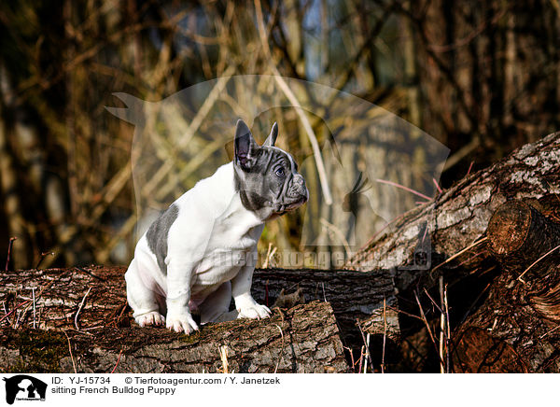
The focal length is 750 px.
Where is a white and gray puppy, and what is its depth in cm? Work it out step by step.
Pixel: (213, 239)
Endpoints: (146, 325), (280, 149)
Size in the image = √((280 − 146)² + (325 − 149)²) = 221 px
Physical size ≈ 29.0 cm
Depth = focal length × physical size ÷ size in the image = 750 × 29.0 ÷ 221 = 98.4 cm
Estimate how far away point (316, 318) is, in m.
1.019
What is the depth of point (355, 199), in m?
1.265
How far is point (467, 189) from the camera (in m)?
1.237
